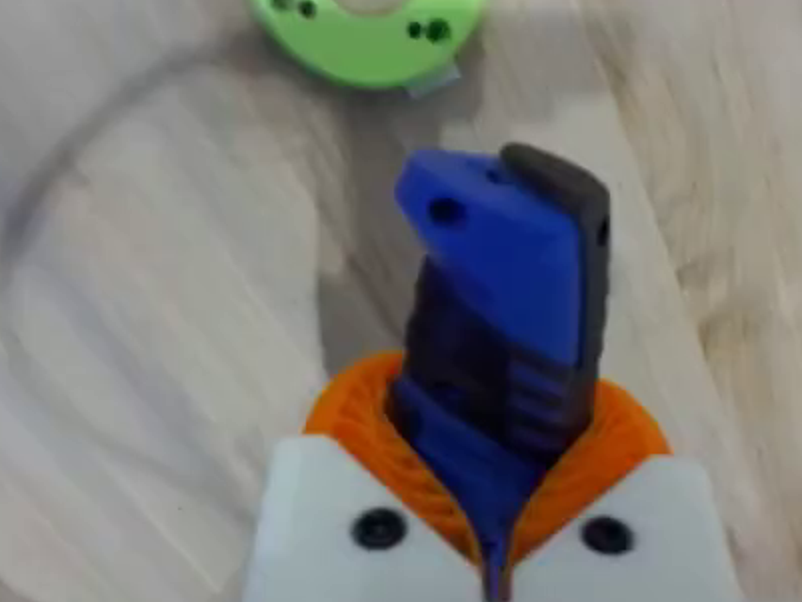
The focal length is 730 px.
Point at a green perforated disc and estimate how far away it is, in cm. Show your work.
Position in the image: (371, 51)
Endpoints: (277, 39), (467, 39)
Size in pixels = 467 - 277 = 190 px
Physical size ~ 7.0 cm
Distance = focal length * physical size / size in pixels = 730 * 7.0 / 190 = 26.9 cm
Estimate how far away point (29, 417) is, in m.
0.324
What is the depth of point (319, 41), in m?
0.269
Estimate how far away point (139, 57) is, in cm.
27.8
